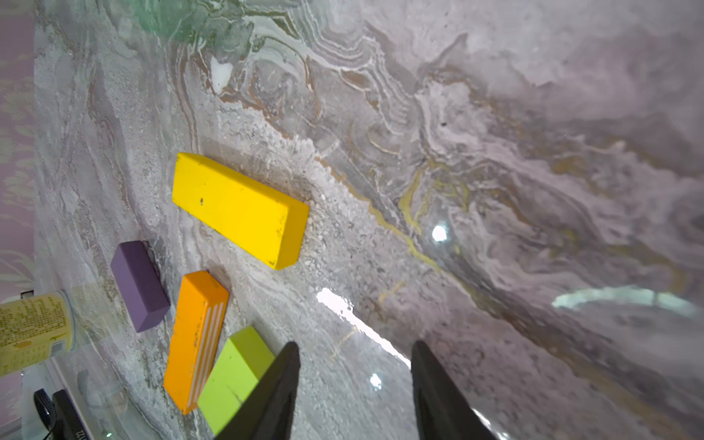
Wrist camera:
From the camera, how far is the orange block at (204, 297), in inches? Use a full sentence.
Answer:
In camera coordinates, the orange block at (204, 297) has a depth of 5.7 in.
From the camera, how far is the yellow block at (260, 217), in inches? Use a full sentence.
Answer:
In camera coordinates, the yellow block at (260, 217) has a depth of 4.5 in.
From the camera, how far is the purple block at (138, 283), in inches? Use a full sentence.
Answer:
In camera coordinates, the purple block at (138, 283) has a depth of 7.3 in.
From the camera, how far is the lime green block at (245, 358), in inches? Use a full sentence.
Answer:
In camera coordinates, the lime green block at (245, 358) has a depth of 5.1 in.
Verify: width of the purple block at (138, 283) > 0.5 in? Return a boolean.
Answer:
true
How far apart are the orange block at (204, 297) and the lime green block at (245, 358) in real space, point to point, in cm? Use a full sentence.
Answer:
A string stretched from the orange block at (204, 297) to the lime green block at (245, 358) would measure 4.3 cm.
